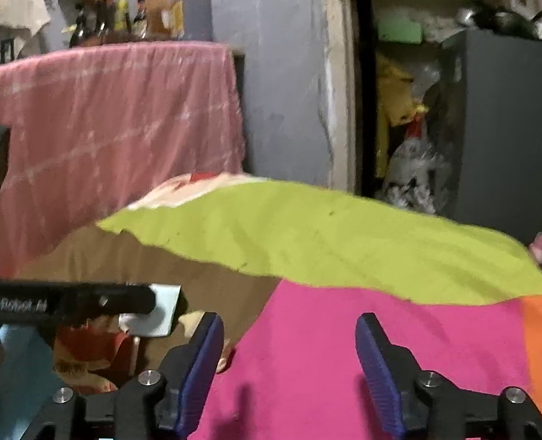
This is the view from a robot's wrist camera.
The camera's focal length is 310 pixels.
Tell me the distance from the viewpoint to the pink cloth @ column 88, row 117.
A. 35 cm B. 17 cm
A.
Tell me the distance from the viewpoint to the point at column 255, row 369.
A. 4 cm B. 15 cm C. 8 cm D. 2 cm
B.
Tell me the distance from the viewpoint to the point at column 274, row 202.
A. 20 cm B. 33 cm C. 12 cm
B.
Tell me the distance from the viewpoint to the point at column 213, row 245.
A. 10 cm B. 27 cm C. 45 cm D. 17 cm
B.
